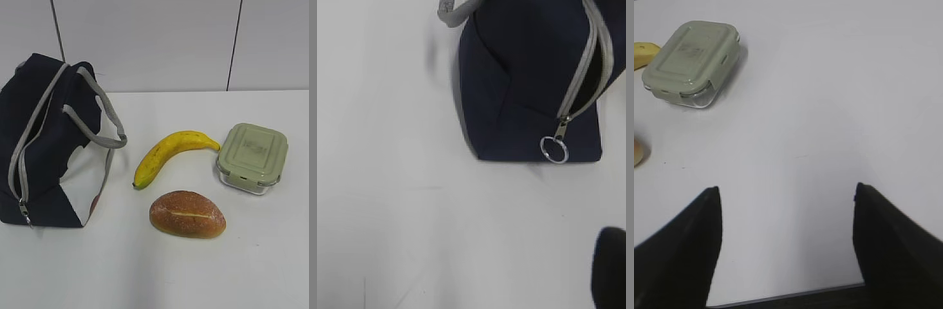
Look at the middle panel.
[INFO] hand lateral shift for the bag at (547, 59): right by 7 cm
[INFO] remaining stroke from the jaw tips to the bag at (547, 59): 21 cm
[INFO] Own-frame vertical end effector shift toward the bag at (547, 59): up
